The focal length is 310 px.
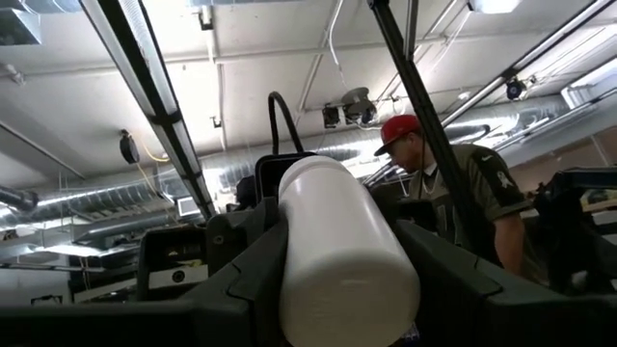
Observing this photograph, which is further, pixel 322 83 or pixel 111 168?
pixel 111 168

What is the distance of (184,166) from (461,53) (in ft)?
11.124

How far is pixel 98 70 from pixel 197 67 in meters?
0.799

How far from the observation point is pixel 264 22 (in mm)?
2652

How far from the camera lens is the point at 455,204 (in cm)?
69.2

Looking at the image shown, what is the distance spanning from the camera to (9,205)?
3.600 metres

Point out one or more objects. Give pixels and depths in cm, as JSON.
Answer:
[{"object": "white bottle", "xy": [336, 252], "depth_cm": 7.4}]

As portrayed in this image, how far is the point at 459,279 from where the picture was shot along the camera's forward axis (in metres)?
0.066

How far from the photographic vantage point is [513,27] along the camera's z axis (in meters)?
3.543

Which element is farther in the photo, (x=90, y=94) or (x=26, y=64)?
(x=90, y=94)

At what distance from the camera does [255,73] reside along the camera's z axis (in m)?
3.216

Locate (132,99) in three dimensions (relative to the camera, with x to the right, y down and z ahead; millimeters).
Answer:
(-1766, -761, 3060)

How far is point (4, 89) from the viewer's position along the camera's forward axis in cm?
253.7

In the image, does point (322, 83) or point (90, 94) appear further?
point (322, 83)

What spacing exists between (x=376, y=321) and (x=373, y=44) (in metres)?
3.594

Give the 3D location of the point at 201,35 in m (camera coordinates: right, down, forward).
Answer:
(-0.907, -1.177, 2.575)

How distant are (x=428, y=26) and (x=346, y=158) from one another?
2207 mm

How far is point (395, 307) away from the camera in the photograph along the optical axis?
78 millimetres
